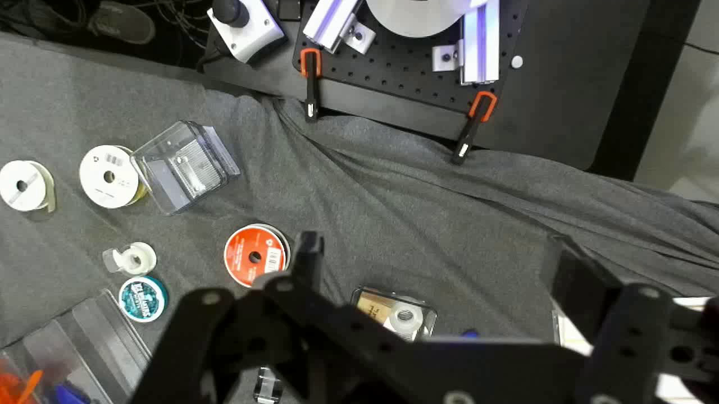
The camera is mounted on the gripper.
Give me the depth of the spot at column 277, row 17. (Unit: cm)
60.8 cm.
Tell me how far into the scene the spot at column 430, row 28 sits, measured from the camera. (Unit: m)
0.563 m.
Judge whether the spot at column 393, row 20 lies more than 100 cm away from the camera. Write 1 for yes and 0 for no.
0
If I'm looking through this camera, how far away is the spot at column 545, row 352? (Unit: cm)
9.4 cm.
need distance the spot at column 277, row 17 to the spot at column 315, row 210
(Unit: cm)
29.4 cm.
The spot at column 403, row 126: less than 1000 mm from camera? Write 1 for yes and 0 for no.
1
